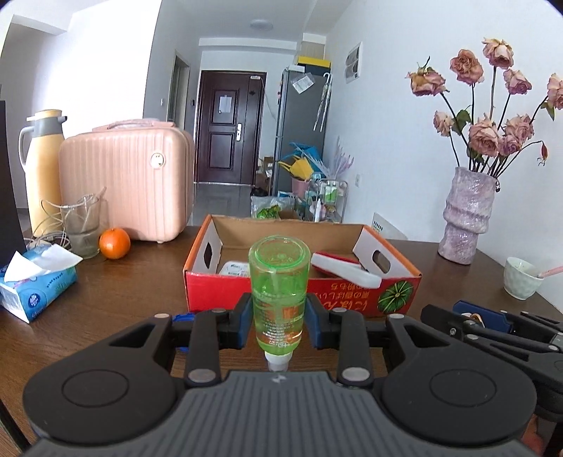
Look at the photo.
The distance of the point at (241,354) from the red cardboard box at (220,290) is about 3.2 inches.
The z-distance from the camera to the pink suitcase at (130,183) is 17.4 inches.
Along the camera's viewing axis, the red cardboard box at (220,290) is 12.0 inches out.
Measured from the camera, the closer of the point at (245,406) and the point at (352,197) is the point at (245,406).
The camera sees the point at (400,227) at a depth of 50.0 inches.
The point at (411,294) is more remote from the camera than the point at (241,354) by 2.9 inches.
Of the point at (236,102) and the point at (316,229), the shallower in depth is the point at (316,229).
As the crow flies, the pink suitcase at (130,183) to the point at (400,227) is 48.6 inches.
